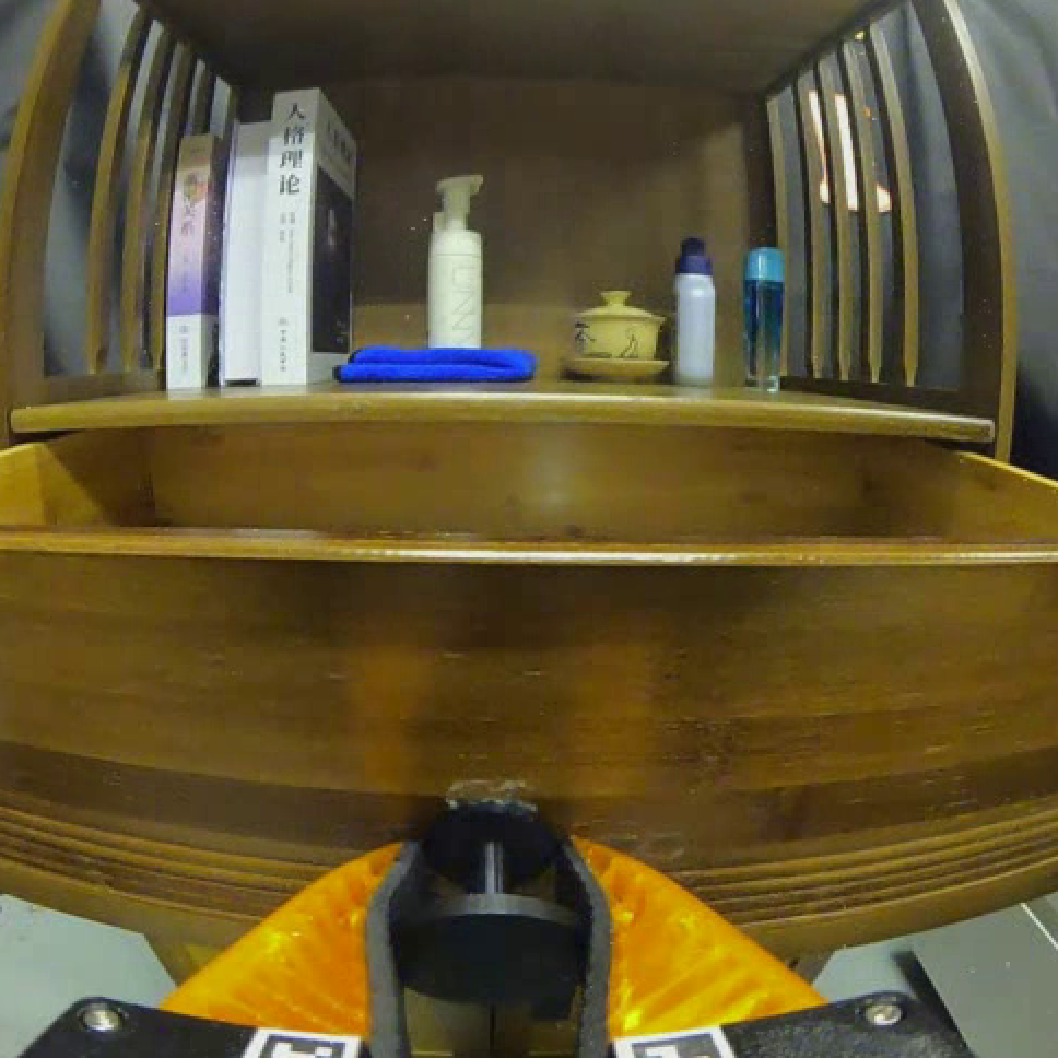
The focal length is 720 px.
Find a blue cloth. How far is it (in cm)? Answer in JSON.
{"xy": [388, 363], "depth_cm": 50.8}
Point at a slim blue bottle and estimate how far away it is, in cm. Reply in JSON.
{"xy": [766, 254], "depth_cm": 52.7}
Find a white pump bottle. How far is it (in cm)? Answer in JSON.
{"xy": [455, 243], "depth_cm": 51.7}
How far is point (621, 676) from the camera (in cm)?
13.8
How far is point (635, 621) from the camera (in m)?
0.134
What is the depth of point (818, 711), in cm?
14.1
